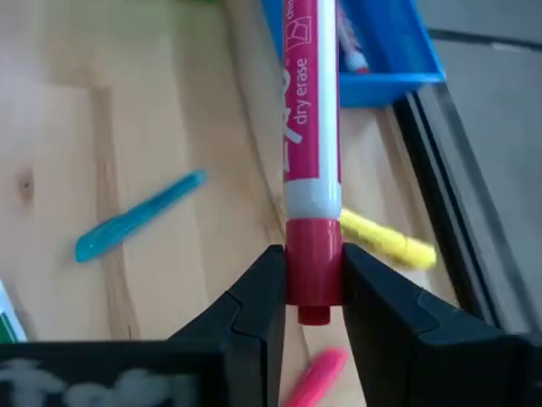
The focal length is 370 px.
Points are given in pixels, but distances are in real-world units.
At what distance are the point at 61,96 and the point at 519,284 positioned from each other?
1.630 meters

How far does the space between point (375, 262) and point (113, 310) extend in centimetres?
16.5

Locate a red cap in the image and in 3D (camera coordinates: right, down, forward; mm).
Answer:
[313, 261], at (11, 15, 95)

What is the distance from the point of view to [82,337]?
19.6 cm

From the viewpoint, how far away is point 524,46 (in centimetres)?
194.4

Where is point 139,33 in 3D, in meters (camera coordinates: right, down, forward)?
(-0.095, -0.123, 0.267)

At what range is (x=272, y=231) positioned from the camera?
24.9 centimetres

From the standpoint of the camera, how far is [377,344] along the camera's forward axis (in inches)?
2.98

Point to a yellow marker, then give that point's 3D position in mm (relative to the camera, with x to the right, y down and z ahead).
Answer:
(382, 240), at (78, 26, 255)

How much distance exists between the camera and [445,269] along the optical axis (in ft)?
0.918

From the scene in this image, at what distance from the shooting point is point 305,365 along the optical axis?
22.6 centimetres

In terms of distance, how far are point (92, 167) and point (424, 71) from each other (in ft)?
0.811

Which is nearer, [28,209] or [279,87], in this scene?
[28,209]

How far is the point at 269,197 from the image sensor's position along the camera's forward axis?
25.6 cm

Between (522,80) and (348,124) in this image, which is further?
(522,80)

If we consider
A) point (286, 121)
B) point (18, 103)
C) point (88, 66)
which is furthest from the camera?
point (88, 66)

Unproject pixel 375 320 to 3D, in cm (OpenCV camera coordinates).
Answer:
(2.2, 2.4, 7.6)

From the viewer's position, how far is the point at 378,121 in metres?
0.310

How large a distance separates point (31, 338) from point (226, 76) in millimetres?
206
